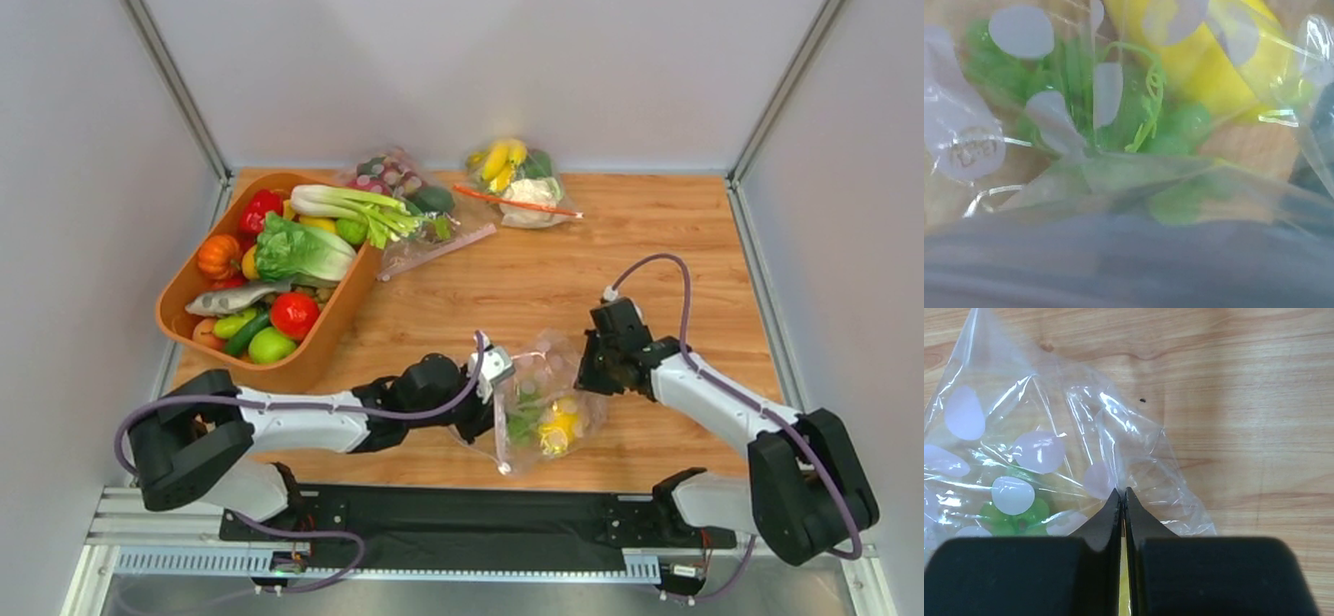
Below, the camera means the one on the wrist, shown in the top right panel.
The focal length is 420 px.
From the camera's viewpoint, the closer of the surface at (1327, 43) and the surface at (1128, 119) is the surface at (1128, 119).
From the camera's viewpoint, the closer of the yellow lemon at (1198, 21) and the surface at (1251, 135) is the yellow lemon at (1198, 21).
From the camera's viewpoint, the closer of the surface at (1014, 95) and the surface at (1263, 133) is the surface at (1014, 95).
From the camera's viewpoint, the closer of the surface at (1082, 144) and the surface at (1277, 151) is the surface at (1082, 144).
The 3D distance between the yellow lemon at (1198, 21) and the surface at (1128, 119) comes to 2.3 in.
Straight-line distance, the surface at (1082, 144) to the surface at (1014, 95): 1.6 in.
